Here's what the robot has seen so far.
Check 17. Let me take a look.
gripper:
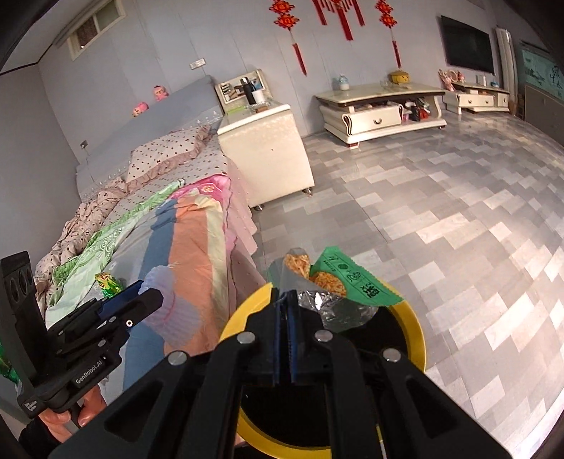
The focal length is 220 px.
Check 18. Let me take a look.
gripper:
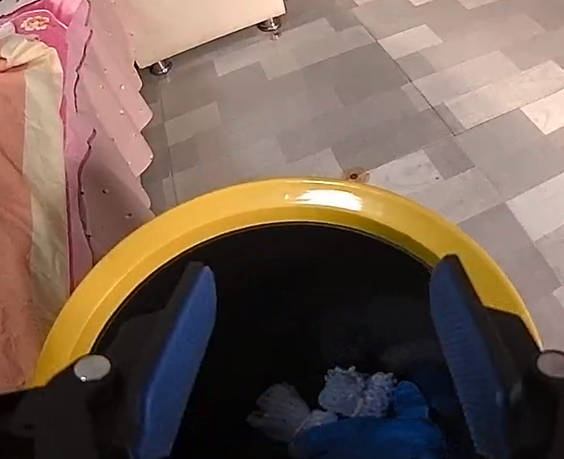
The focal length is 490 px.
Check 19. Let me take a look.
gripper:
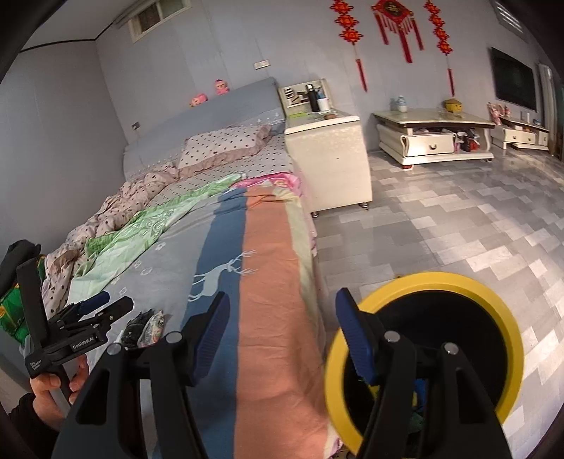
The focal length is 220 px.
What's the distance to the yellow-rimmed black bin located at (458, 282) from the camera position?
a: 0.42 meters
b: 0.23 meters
b
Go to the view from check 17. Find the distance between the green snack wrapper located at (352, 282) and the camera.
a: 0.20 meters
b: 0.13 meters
b
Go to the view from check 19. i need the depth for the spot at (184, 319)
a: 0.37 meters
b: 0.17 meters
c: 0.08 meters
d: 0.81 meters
a
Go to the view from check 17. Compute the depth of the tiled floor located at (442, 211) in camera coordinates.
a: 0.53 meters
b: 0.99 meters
b
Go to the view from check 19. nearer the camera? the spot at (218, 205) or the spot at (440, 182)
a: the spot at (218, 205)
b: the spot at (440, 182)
a
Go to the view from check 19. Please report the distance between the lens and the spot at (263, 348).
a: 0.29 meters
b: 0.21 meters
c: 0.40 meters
a
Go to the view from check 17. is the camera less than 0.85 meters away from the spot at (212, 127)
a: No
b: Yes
a
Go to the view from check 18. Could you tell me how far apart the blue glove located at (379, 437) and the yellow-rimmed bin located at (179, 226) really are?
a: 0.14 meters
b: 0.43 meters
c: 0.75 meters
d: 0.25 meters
d
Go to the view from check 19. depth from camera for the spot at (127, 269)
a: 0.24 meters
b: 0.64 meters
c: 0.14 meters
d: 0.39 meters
b
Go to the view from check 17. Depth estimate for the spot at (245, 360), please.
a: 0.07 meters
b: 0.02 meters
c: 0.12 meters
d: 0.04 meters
a
